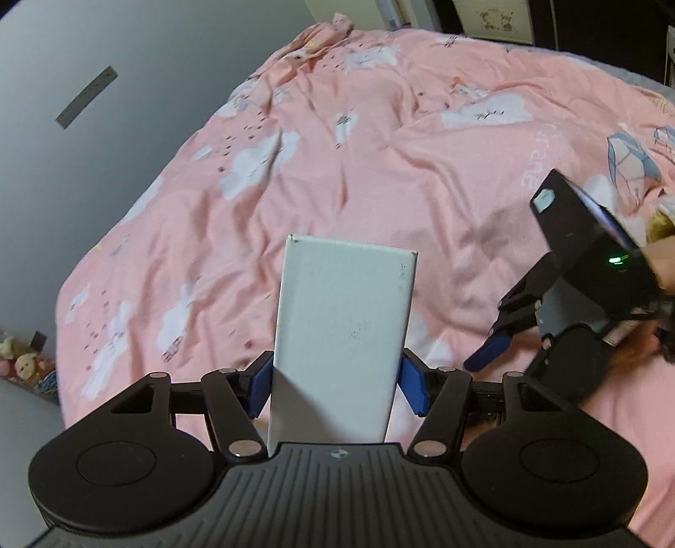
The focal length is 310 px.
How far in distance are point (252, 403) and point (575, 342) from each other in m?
0.173

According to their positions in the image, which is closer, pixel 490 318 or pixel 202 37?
pixel 490 318

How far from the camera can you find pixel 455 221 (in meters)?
0.254

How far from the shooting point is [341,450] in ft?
0.203

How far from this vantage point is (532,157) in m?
0.217

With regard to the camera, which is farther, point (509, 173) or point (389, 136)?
point (389, 136)

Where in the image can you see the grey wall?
(84,147)

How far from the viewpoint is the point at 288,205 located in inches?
16.53

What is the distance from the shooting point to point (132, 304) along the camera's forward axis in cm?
47.3

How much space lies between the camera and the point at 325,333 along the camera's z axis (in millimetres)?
122

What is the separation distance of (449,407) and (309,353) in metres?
0.063

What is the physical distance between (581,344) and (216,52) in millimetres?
1576

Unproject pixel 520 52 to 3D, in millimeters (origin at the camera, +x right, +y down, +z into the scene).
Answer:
(349, -450, 407)

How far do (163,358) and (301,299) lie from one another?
15.57 inches

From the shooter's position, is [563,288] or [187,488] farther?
[563,288]

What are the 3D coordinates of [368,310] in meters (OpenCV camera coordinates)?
(0.010, 0.010, 0.121)

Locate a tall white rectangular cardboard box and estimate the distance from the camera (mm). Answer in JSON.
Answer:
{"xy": [341, 333], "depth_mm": 122}

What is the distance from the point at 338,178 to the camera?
0.431 metres

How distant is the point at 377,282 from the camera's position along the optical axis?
0.120 m
